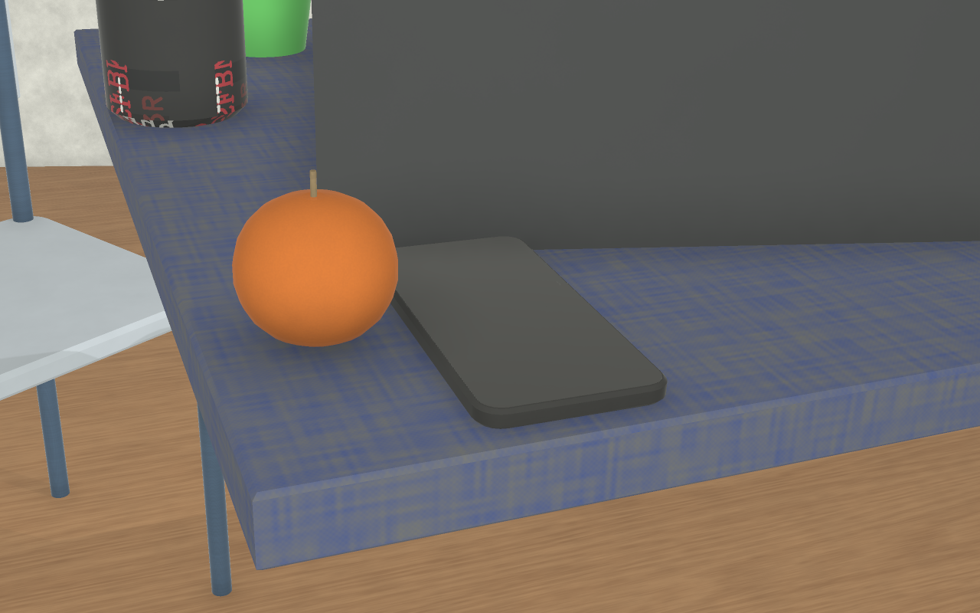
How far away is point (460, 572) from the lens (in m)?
1.788

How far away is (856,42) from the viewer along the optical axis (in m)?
0.561

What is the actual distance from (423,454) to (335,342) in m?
0.078

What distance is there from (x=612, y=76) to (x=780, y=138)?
8.7 cm

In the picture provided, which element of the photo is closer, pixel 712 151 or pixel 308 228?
pixel 308 228

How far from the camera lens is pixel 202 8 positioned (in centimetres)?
72.0

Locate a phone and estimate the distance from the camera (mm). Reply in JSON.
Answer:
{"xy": [517, 335], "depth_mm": 480}

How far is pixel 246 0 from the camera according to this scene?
2.933 ft

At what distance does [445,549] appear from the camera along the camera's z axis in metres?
1.839

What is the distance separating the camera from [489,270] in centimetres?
53.7

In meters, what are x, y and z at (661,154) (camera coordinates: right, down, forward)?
(0.079, -0.070, 0.572)

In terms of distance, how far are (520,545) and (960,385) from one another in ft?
4.631

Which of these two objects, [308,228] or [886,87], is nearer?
[308,228]

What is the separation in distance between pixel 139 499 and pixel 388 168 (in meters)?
1.511

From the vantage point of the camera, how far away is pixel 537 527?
189.7cm

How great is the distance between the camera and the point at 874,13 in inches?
21.90

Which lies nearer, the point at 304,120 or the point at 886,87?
the point at 886,87

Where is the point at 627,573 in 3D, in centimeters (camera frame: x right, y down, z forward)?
(20.0, 38.9, 179.8)
